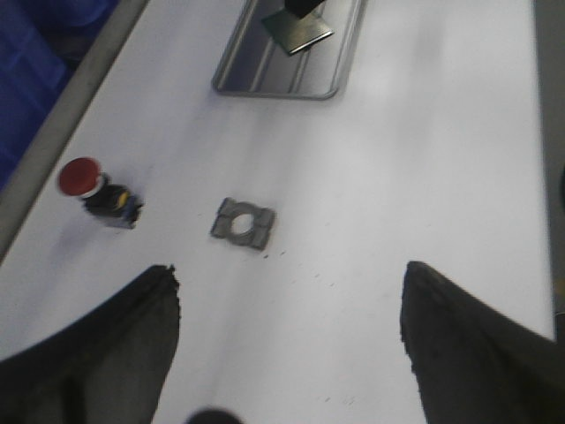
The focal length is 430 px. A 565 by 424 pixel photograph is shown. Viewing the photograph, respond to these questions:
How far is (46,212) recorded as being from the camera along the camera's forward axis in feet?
1.504

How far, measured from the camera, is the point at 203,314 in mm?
363

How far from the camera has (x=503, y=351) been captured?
0.234 ft

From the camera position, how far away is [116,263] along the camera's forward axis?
1.336ft

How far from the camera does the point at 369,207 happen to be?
14.86 inches

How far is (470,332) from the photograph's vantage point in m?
0.080

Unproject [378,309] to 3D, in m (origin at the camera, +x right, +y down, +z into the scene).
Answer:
(0.073, 0.090, 0.332)

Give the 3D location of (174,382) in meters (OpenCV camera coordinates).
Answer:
(-0.085, 0.148, 0.341)

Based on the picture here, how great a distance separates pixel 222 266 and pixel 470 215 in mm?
212

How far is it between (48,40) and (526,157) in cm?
55.5

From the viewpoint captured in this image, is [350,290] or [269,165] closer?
[350,290]

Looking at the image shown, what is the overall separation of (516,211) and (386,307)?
0.129 meters

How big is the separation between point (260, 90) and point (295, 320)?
25.5 cm

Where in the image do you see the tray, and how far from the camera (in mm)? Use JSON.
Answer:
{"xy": [257, 66], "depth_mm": 500}

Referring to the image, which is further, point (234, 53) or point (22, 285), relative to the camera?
point (234, 53)

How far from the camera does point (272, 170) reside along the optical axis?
0.423 meters

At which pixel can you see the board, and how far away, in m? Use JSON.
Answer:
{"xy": [297, 31], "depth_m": 0.513}

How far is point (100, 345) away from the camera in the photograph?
7.6 centimetres

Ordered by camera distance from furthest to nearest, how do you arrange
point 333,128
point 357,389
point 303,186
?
point 333,128 → point 303,186 → point 357,389
